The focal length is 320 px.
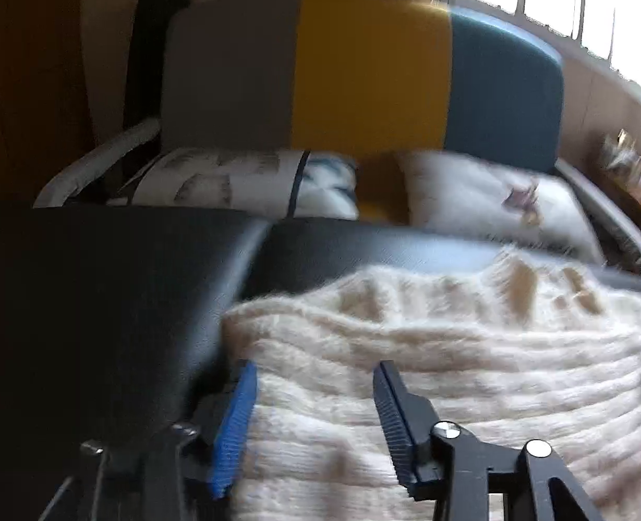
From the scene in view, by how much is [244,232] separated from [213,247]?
1.34 inches

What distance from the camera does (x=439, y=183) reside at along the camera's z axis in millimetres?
607

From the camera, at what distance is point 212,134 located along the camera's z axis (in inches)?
29.87

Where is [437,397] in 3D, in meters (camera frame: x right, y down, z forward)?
(0.064, 0.073, 0.154)

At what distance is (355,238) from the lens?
0.291 meters

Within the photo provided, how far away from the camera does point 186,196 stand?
1.757 ft

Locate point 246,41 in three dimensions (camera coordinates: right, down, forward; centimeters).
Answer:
(-17.7, -55.1, 65.1)

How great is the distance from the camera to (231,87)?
0.704m

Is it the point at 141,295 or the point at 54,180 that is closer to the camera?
the point at 141,295

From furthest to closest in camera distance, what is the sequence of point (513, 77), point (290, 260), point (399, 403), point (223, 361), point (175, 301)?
point (513, 77) > point (290, 260) > point (175, 301) > point (223, 361) > point (399, 403)

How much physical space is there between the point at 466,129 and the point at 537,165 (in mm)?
244

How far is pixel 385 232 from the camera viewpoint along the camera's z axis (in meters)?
0.304

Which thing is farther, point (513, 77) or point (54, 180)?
point (513, 77)

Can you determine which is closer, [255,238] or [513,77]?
[255,238]

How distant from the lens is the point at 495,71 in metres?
0.624

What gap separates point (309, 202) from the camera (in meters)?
0.547

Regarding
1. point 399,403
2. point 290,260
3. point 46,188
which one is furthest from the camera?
point 46,188

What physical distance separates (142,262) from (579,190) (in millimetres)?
936

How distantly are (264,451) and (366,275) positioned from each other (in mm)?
123

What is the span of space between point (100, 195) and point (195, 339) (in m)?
0.566

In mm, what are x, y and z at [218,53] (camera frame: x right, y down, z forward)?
(-253, -534, 668)

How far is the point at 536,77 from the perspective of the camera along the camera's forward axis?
61.4cm

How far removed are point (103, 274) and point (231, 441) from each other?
0.749ft
